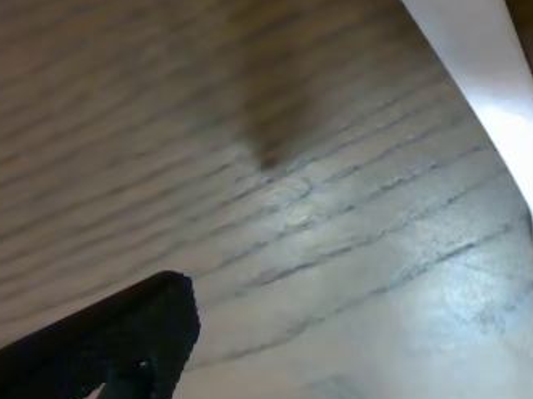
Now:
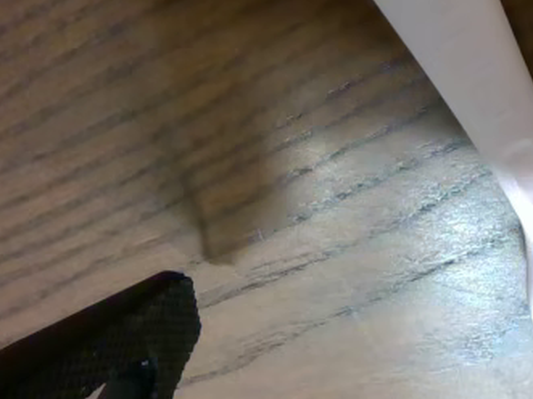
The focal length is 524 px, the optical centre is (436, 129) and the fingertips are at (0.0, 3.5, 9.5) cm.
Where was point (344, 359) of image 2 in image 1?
[376, 333]
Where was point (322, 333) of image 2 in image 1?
[359, 310]
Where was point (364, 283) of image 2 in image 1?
[398, 264]
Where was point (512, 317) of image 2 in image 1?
[521, 294]
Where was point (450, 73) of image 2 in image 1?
[476, 91]
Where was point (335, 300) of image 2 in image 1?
[373, 278]
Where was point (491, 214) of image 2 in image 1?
[504, 204]
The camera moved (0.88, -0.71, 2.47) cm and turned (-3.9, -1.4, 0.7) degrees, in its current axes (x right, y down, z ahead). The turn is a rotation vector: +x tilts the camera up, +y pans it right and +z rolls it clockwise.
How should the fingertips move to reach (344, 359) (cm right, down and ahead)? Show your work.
Same point in image 1: (376, 333)
Lens distortion: small
With the camera's turn undone = (376, 333) rotated by (3.9, 1.4, -0.7) degrees = (392, 293)
Parallax in y = 293 - 359 = -66 px
Pixels from centre = 293 - 129 = 164 px
Depth = (focal length × move down - pixels from centre × move ahead) / parallax = (524 × (-0.71) - 164 × 2.47) / (-66) = (-372.04 - 405.08) / (-66) = -777.12 / (-66) = 11.8 cm
Right of the camera = (x - centre x) × depth / focal length = (344 - 436) × 11.8 / 524 = -2.1 cm
Down from the camera = (y - centre y) × depth / focal length = (359 - 129) × 11.8 / 524 = 5.2 cm
Offset = (right, down, depth) - fingertips = (-2.1, 5.2, 11.8) - (0.0, 3.5, 9.5) = (-2.1, 1.7, 2.3) cm
Is that point where the fingertips would close? no
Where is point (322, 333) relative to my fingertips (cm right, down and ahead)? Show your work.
Same point in image 1: (359, 310)
Lens distortion: small
With the camera's turn undone = (359, 310) rotated by (3.9, 1.4, -0.7) degrees = (375, 271)
Parallax in y = 271 - 333 = -62 px
Pixels from centre = 271 - 129 = 142 px
Depth = (focal length × move down - pixels from centre × move ahead) / parallax = (524 × (-0.71) - 142 × 2.47) / (-62) = (-372.04 - 350.74) / (-62) = -722.78 / (-62) = 11.7 cm
Right of the camera = (x - centre x) × depth / focal length = (322 - 436) × 11.7 / 524 = -2.5 cm
Down from the camera = (y - centre y) × depth / focal length = (333 - 129) × 11.7 / 524 = 4.6 cm
Offset = (right, down, depth) - fingertips = (-2.5, 4.6, 11.7) - (0.0, 3.5, 9.5) = (-2.5, 1.1, 2.2) cm
Is that point where the fingertips would close? no
